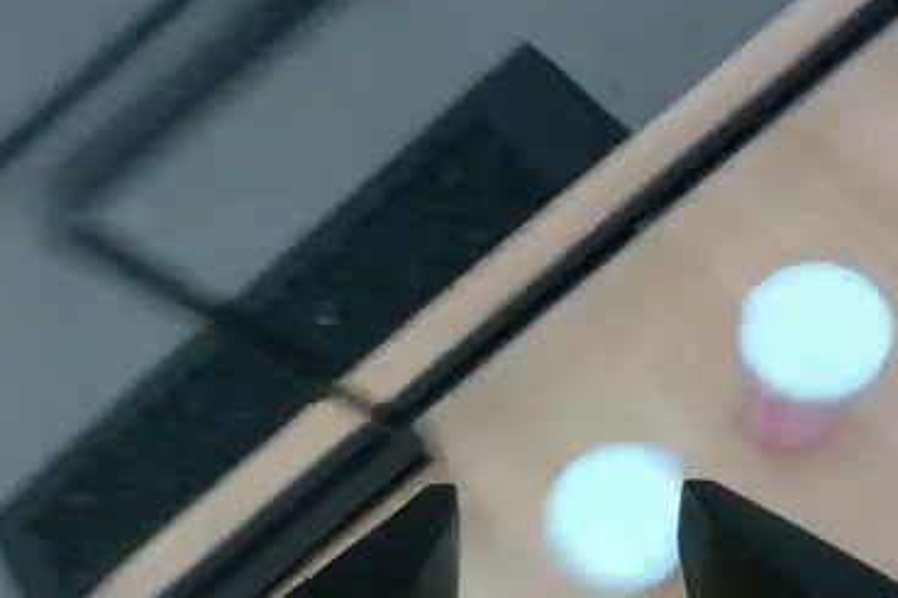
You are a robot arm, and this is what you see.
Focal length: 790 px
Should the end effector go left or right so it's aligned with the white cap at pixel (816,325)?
right
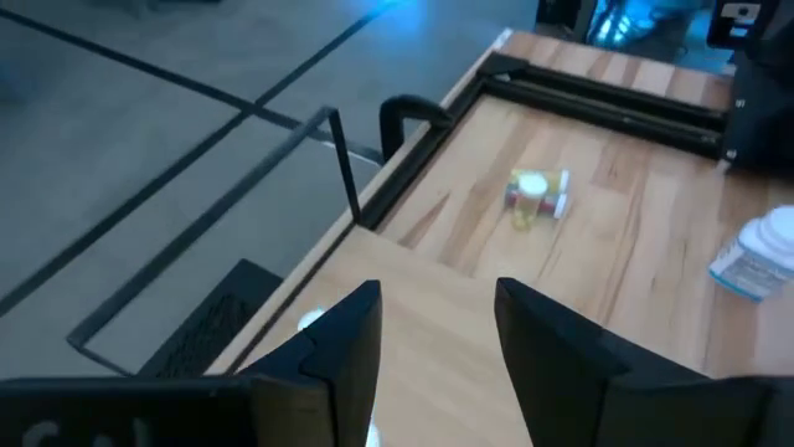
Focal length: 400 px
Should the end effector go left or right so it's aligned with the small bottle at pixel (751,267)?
right
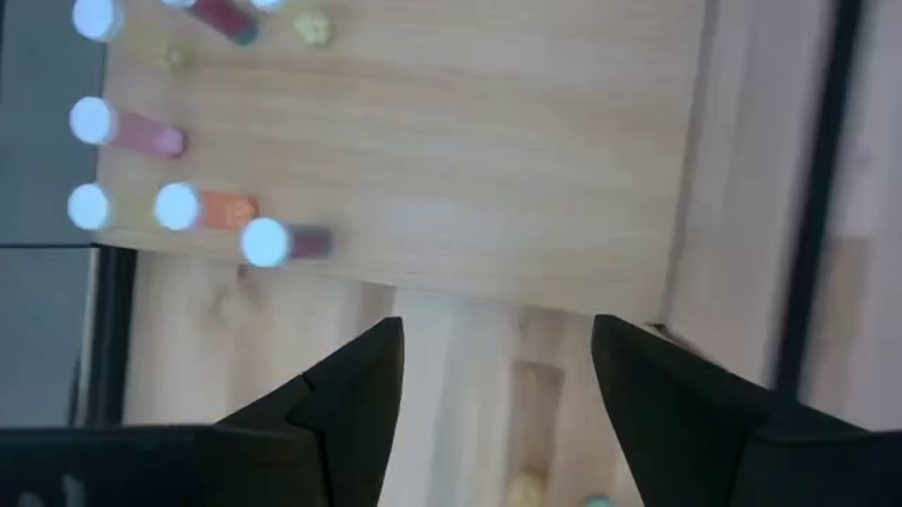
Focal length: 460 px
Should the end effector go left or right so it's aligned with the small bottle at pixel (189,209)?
left
